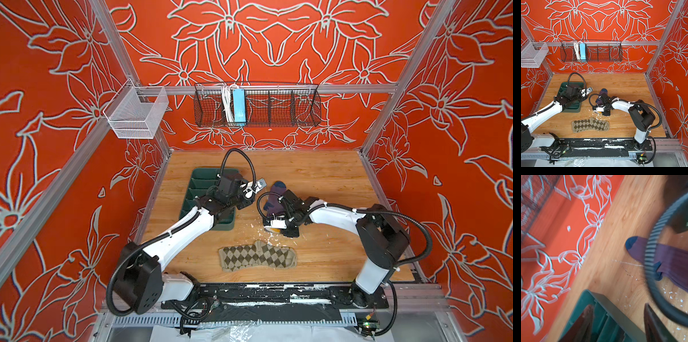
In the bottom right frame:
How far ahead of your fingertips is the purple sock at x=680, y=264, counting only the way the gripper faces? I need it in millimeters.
The approach-axis offset between the TCP and the purple sock at x=680, y=264 is 149mm.
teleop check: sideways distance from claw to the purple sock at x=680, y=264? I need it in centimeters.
The arm's lateral step to align the jaws with the purple sock at x=680, y=264 is 17.2cm right.
